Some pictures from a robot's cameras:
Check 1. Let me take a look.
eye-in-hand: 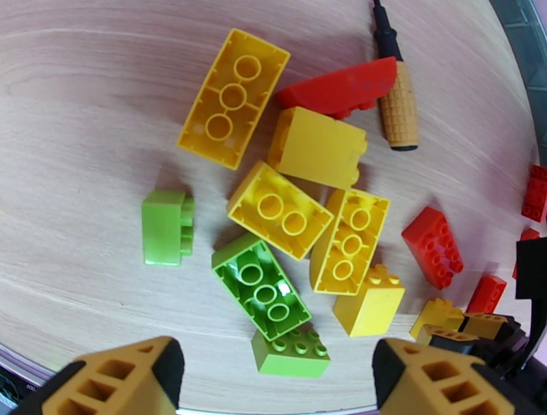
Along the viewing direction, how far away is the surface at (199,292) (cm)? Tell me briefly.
17.4 centimeters or so.
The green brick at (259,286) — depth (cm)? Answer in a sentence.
Its depth is about 15.7 centimeters.
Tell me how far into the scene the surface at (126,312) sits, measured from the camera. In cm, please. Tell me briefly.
16.7 centimeters.
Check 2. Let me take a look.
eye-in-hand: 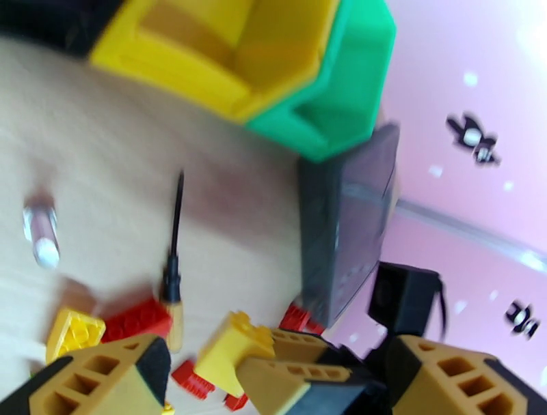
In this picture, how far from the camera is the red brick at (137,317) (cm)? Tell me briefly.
19.8 centimeters, roughly.
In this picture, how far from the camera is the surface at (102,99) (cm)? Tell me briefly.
Roughly 14.1 centimeters from the viewpoint.
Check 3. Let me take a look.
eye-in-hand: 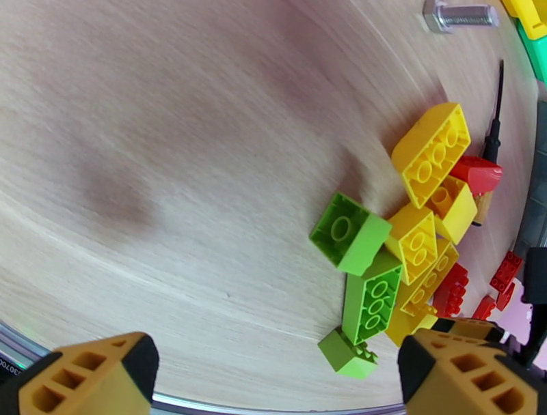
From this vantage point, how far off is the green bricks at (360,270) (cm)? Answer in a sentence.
Its depth is about 14.0 centimeters.
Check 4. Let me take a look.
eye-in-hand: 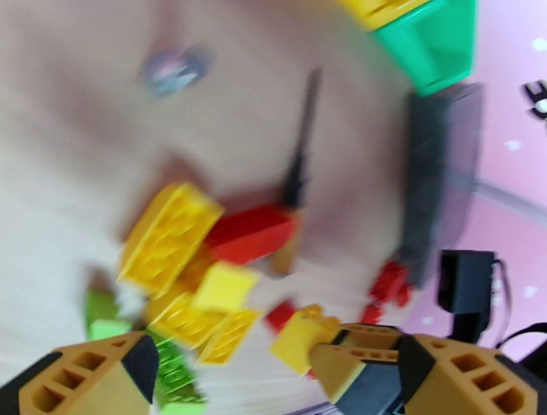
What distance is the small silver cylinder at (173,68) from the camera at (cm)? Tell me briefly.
Roughly 12.5 centimeters from the viewpoint.
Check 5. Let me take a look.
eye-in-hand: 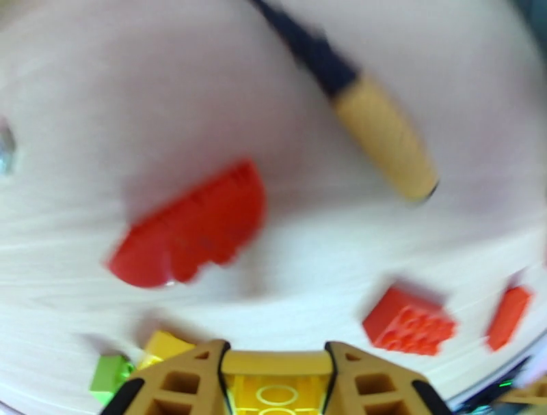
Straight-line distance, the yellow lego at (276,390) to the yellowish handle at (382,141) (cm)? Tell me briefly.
About 8.9 centimeters.
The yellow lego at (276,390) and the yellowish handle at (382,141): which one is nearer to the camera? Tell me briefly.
Closer: the yellow lego
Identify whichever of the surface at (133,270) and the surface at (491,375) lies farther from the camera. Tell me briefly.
Farther: the surface at (491,375)
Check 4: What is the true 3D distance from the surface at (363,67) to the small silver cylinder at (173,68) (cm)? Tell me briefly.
approx 17.6 centimeters
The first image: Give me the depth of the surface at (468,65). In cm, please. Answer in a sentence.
The depth is 17.0 centimeters.
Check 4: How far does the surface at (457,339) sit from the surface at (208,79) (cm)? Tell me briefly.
About 24.1 centimeters, straight-line.
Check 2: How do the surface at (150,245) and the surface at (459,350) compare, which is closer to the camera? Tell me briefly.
Closer: the surface at (459,350)
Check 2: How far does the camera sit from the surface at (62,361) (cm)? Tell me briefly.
6.0 centimeters from the camera.
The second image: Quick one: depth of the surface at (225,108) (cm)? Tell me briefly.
Depth: 17.9 centimeters.
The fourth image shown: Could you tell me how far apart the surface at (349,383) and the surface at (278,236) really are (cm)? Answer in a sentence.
That's roughly 10.7 centimeters.
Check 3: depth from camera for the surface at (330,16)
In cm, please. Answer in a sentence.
The camera is 11.3 centimeters from the surface at (330,16).
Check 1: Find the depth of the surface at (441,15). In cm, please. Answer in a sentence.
That's 15.3 centimeters.
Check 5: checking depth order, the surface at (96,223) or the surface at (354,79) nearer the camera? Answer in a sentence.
The surface at (354,79) is closest.
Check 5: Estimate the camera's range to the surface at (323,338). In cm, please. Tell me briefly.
Close to 15.5 centimeters.
